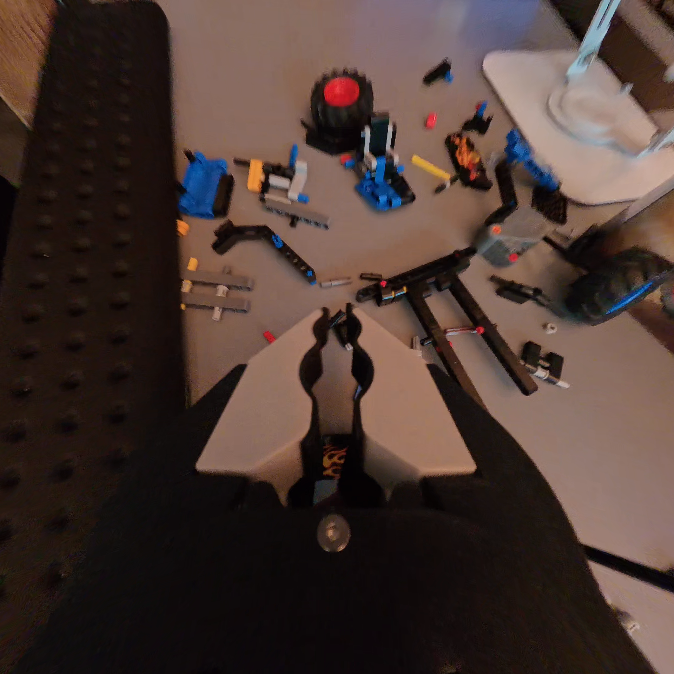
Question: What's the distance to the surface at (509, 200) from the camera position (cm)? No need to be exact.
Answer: That's 22 cm.

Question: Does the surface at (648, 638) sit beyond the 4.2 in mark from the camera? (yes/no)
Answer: Yes.

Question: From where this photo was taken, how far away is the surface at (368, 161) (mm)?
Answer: 231 mm, roughly.

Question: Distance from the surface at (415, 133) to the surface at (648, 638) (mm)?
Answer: Around 395 mm.

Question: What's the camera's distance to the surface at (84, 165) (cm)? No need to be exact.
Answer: About 20 cm from the camera.

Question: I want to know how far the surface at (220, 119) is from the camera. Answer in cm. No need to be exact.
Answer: I'd estimate 26 cm.

